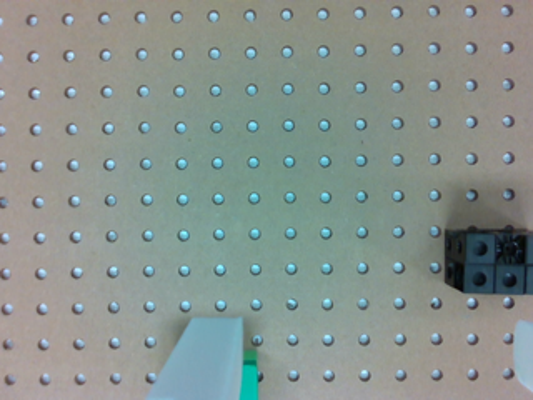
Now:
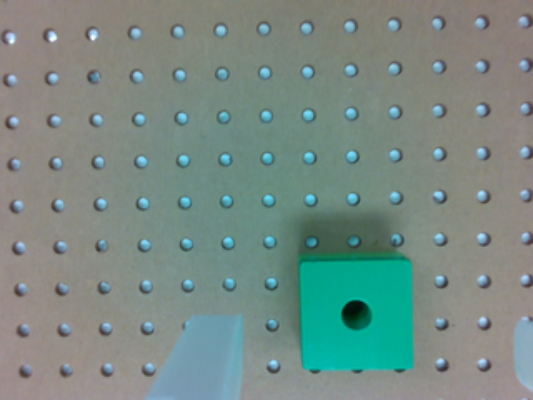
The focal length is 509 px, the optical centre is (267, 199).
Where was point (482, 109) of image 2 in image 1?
[325, 232]
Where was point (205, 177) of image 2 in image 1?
[95, 287]
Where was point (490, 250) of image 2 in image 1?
[334, 349]
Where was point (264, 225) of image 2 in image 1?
[145, 328]
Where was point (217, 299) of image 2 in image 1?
[105, 390]
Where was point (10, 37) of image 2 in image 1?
out of view
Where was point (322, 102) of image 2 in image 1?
[194, 225]
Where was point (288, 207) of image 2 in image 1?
[166, 312]
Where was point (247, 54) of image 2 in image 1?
[132, 185]
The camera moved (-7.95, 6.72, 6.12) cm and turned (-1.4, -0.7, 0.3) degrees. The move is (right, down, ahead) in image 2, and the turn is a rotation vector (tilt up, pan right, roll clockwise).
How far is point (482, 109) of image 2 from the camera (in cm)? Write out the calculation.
Match in image 1: (325, 232)
Lens distortion: small
Without the rotation = (325, 232) rotated by (1.4, 0.7, -0.3) degrees = (331, 219)
Parallax in x = 331 − 482 = -151 px
Pixels from centre = 331 − 267 = 64 px
Depth = (focal length × move right − pixels from centre × move ahead) ÷ parallax = (509 × (-7.95) − 64 × 6.12) ÷ (-151) = (-4046.55 − 391.68) ÷ (-151) = -4438.23 ÷ (-151) = 29.4 cm
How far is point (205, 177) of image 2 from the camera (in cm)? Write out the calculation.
Match in image 1: (95, 287)
Lens distortion: small
Without the rotation = (95, 287) rotated by (1.4, 0.7, -0.3) degrees = (103, 275)
Parallax in x = 103 − 205 = -102 px
Pixels from centre = 103 − 267 = -164 px
Depth = (focal length × move right − pixels from centre × move ahead) ÷ parallax = (509 × (-7.95) − (-164) × 6.12) ÷ (-102) = (-4046.55 − (-1003.68)) ÷ (-102) = -3042.87 ÷ (-102) = 29.8 cm
